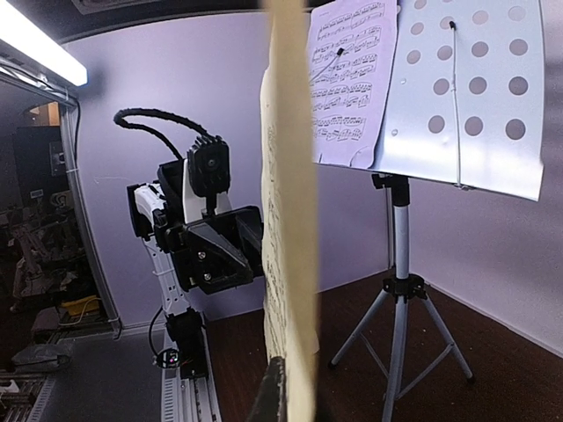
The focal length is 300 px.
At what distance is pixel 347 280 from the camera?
107.2cm

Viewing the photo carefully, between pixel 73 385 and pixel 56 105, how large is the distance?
76.3 cm

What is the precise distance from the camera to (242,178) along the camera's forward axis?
0.882 meters

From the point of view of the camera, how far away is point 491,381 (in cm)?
44.1

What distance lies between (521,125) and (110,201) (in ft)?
2.995

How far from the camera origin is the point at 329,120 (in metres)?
0.403

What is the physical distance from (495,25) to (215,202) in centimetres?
33.9

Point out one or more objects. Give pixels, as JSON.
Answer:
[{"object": "page", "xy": [290, 220]}]

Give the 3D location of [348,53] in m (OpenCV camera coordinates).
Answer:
(0.091, -0.225, 0.384)

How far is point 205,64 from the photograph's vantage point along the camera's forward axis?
0.782 metres

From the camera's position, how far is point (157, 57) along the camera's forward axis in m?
0.735

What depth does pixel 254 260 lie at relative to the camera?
0.272m

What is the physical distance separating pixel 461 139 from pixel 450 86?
59mm

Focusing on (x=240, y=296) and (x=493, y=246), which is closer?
(x=493, y=246)

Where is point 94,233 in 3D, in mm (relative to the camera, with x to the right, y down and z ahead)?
(-569, 72, 761)

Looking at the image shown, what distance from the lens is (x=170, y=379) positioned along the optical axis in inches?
23.69

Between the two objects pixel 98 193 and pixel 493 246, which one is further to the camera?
pixel 98 193

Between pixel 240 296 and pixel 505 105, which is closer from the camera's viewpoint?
pixel 505 105
